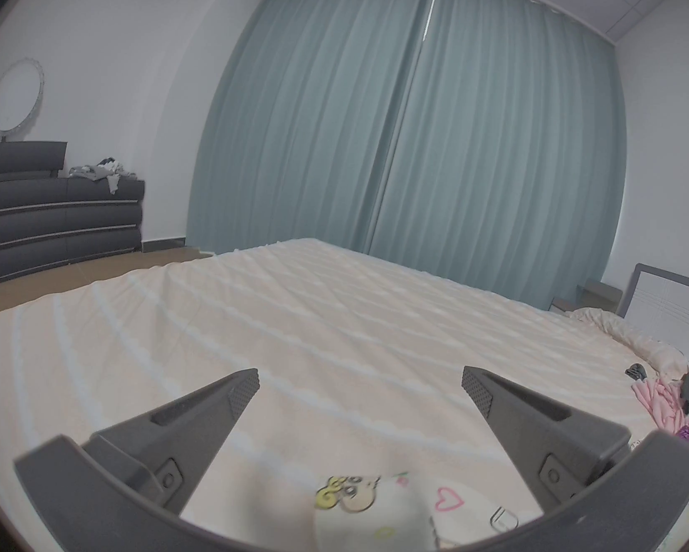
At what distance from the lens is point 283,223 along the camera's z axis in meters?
1.39

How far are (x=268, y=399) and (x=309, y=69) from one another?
5.883 ft

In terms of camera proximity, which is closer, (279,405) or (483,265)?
(279,405)

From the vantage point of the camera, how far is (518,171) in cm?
94.2

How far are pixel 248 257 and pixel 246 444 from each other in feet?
1.68

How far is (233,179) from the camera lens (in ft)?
4.69

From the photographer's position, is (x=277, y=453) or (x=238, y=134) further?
(x=238, y=134)

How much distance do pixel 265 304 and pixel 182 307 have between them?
137 millimetres

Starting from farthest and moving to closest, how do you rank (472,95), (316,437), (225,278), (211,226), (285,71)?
1. (211,226)
2. (285,71)
3. (472,95)
4. (225,278)
5. (316,437)

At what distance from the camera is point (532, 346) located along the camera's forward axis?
41.0 centimetres

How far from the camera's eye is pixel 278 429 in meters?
0.16

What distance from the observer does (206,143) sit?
1.45 m

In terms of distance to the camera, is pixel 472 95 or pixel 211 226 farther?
pixel 211 226

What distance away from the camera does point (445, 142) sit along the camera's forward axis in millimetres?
1027

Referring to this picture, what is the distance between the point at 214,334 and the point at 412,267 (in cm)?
114.1

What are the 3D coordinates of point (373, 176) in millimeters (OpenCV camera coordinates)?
(163, -580, 1179)

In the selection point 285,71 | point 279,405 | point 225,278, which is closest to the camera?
point 279,405

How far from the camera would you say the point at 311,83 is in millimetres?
1129

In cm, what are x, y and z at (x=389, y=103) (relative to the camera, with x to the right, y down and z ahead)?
(25.8, -103.4, 104.6)

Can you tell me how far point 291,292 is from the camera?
436mm

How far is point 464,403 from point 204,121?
7.551 ft

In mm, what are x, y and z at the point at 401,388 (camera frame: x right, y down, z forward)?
(68, 138, 242)

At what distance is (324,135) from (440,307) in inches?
48.03
